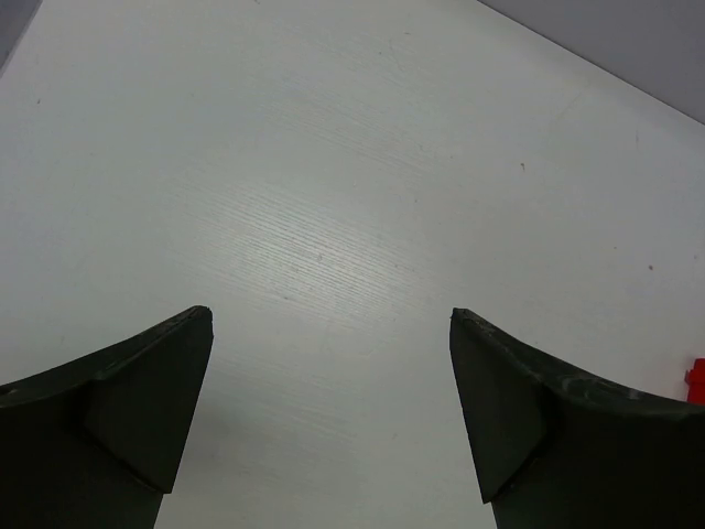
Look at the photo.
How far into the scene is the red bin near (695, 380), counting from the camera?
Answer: About 51.0 cm.
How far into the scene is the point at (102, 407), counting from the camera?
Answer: About 8.5 cm.
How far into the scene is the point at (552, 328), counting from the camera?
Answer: About 47.9 cm.
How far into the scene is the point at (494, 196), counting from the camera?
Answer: About 48.0 cm.
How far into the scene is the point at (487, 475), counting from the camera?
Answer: About 11.0 cm.
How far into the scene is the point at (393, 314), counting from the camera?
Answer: About 43.9 cm.
